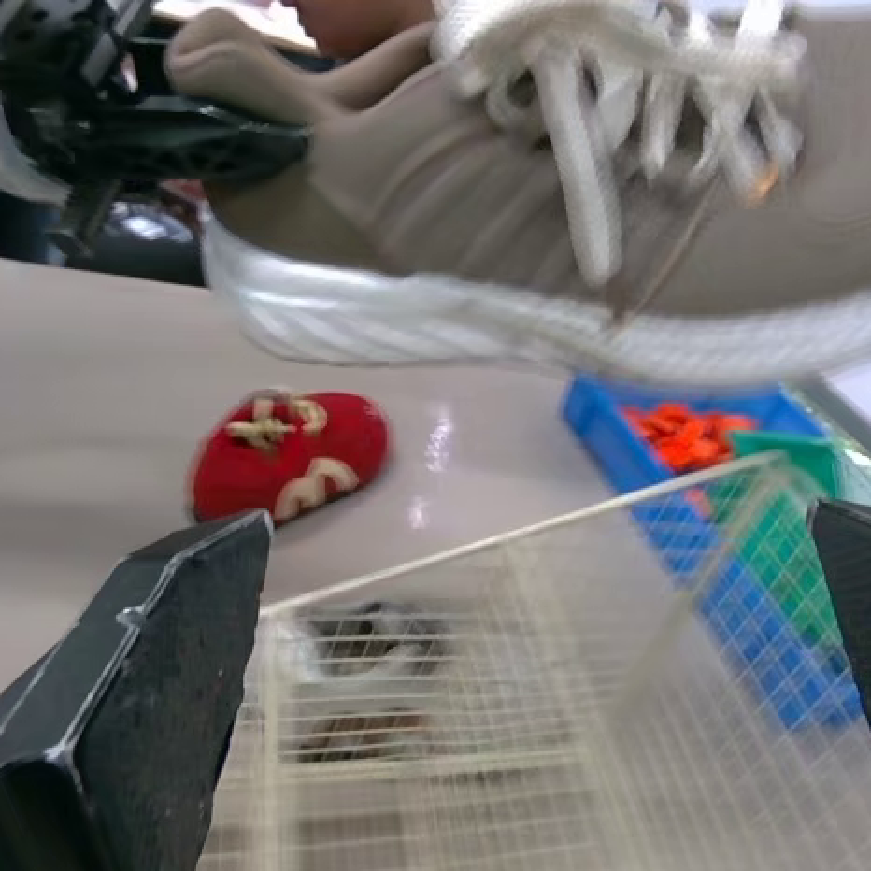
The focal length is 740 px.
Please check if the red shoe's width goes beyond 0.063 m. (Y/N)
Y
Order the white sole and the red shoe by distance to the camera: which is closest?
the white sole
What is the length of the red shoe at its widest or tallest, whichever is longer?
approximately 0.123 m
